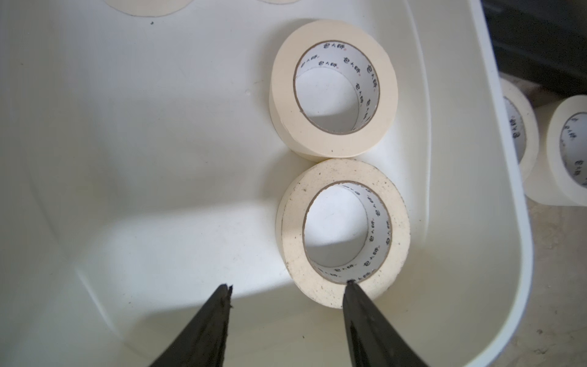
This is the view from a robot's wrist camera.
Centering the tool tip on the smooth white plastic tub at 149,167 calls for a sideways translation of 12.7cm left.
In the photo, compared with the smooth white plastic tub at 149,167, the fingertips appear lower.
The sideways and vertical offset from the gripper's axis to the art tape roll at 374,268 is 7.2cm right and 5.6cm down.
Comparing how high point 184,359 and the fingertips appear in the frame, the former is lower.
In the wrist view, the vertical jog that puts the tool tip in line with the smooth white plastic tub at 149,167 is 1.4cm up.
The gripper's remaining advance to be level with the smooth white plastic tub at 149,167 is 10.8cm.
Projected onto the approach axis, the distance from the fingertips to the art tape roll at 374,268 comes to 6.4cm.
